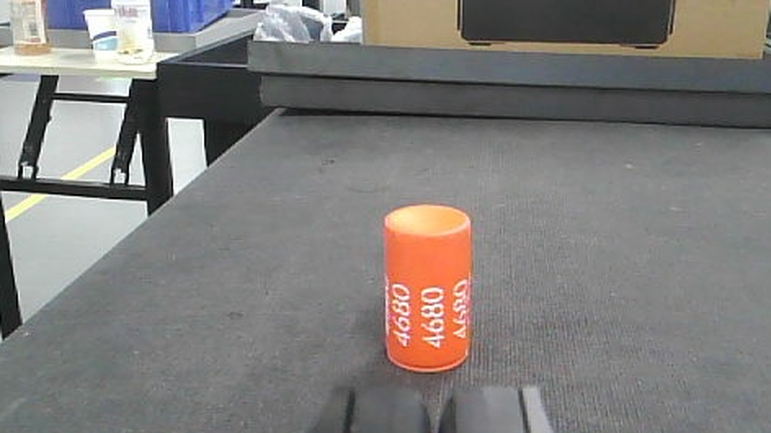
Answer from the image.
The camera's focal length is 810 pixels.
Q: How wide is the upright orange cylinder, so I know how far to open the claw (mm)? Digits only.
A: 45
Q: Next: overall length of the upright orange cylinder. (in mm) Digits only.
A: 88
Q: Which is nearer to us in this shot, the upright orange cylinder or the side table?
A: upright orange cylinder
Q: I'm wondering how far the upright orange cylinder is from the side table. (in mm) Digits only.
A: 1219
